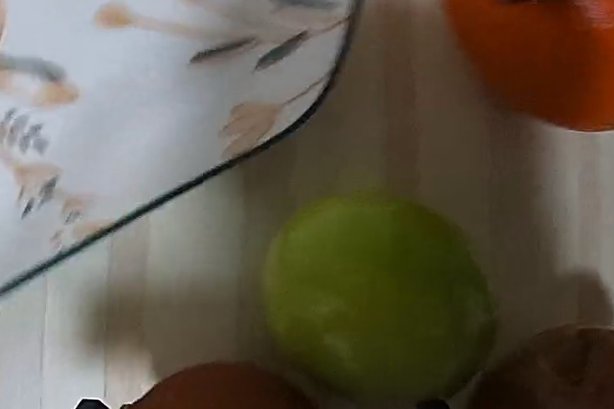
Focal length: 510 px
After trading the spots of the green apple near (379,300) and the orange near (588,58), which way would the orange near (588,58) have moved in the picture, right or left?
left
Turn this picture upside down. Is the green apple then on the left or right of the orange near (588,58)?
right
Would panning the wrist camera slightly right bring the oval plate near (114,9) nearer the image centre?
no
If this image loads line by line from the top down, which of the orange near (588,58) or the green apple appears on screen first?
the orange
